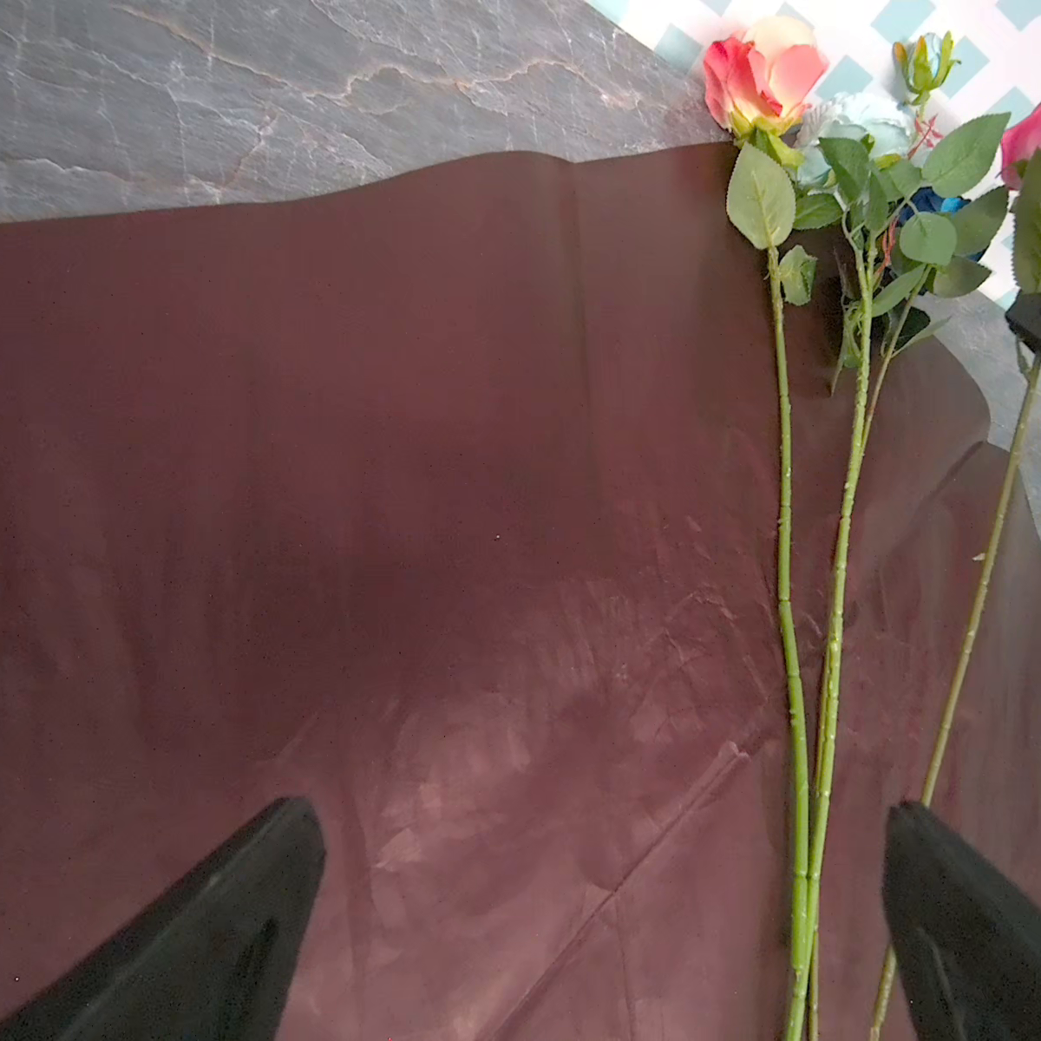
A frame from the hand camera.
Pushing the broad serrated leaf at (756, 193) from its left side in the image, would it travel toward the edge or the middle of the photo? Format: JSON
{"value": "the edge"}

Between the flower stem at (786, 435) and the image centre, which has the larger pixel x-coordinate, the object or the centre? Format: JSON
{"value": "the object"}

